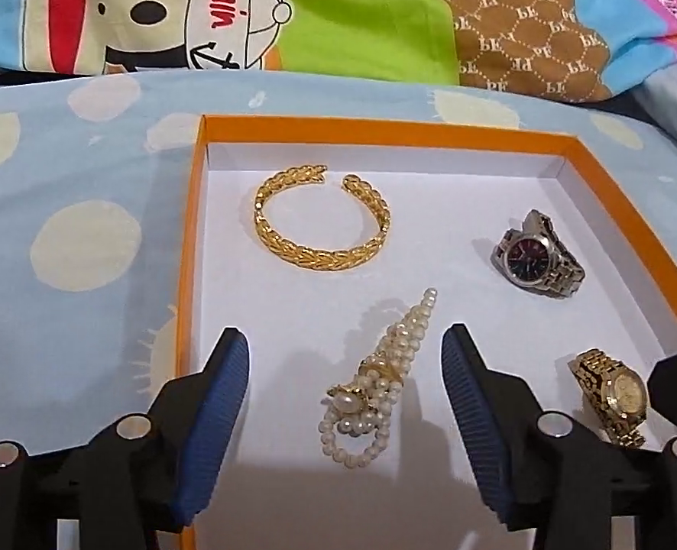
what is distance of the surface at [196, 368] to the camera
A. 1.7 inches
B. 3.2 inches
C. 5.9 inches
C. 5.9 inches
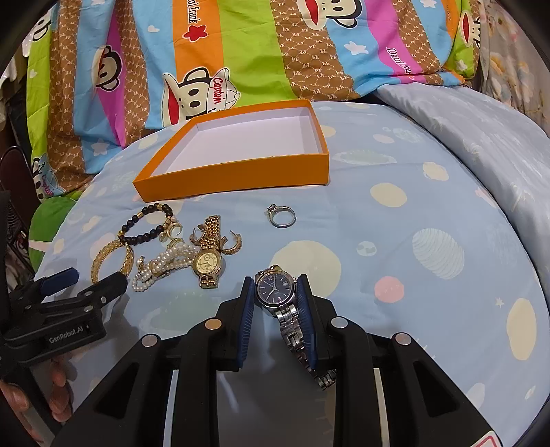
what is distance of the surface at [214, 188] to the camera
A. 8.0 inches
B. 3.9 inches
A. 8.0 inches
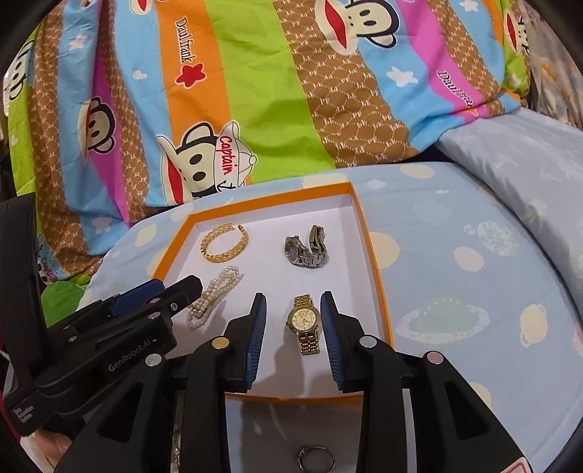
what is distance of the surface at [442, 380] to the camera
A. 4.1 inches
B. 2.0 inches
B. 2.0 inches
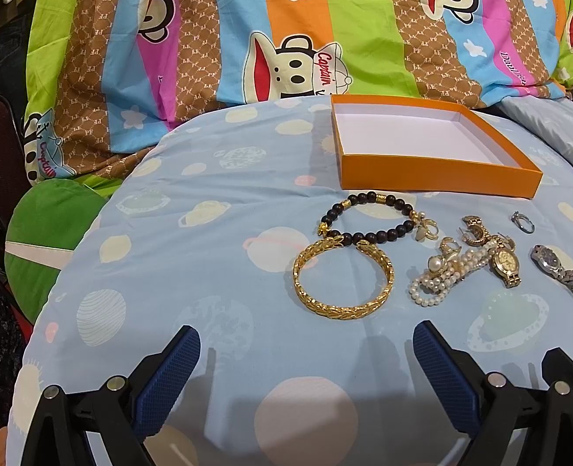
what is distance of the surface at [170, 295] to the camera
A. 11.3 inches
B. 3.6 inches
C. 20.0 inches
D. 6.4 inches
D. 6.4 inches
